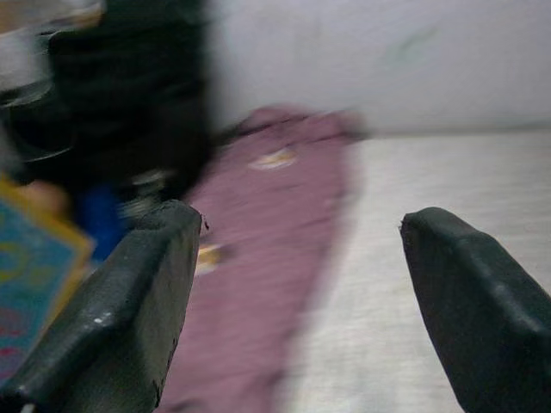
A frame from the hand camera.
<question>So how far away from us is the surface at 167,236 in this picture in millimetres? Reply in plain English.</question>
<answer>Depth: 74 millimeters.</answer>
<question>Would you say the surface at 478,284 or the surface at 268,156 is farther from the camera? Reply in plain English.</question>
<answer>The surface at 268,156 is farther.</answer>
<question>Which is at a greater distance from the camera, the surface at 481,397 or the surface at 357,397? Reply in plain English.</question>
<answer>the surface at 357,397</answer>
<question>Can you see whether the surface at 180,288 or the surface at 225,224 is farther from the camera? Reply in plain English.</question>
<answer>The surface at 225,224 is the more distant one.</answer>
